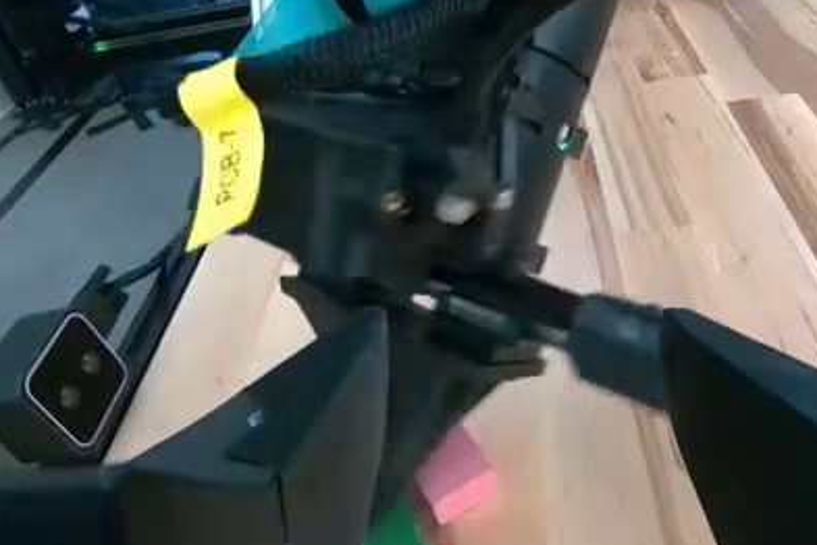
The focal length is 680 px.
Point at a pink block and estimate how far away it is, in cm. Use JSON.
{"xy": [456, 477], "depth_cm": 23.4}
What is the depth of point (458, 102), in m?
0.152
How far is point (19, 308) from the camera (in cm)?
182.2
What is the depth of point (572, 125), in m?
0.210
